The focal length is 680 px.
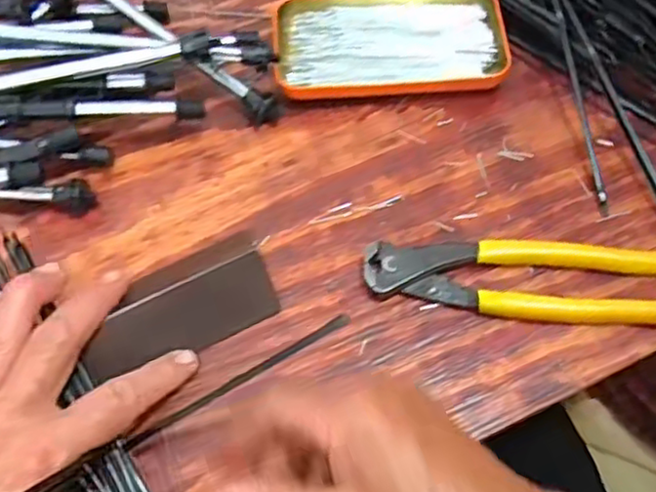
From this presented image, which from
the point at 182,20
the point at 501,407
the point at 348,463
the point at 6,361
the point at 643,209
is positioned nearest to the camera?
the point at 348,463

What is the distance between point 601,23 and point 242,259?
0.881 ft

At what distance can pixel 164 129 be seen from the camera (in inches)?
17.00

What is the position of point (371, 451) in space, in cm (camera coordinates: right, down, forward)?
(1.6, 7.6, 25.2)

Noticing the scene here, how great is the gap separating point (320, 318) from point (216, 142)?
13.5 centimetres

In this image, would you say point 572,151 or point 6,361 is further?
point 572,151

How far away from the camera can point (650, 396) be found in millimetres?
739

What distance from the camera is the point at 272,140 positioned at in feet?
1.390

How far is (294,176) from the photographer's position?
408 millimetres

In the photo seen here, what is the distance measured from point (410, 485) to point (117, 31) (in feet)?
1.067

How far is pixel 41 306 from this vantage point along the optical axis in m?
0.327

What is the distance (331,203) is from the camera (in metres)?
0.399

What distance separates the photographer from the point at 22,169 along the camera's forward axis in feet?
1.208

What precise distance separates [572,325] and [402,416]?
5.49 inches

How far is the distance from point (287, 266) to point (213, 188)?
6.9 centimetres

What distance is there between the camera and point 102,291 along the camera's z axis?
338 millimetres

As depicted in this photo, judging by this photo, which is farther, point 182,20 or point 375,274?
point 182,20

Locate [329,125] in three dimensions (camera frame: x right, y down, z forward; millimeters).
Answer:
(1, -75, 428)

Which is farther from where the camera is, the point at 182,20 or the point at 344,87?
the point at 182,20

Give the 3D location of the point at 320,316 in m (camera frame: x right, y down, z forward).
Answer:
(-0.004, 0.038, 0.366)

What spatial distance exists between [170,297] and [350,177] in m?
0.127

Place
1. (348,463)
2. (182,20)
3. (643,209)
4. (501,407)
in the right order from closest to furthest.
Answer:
(348,463)
(501,407)
(643,209)
(182,20)

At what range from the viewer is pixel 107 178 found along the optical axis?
41.1 cm
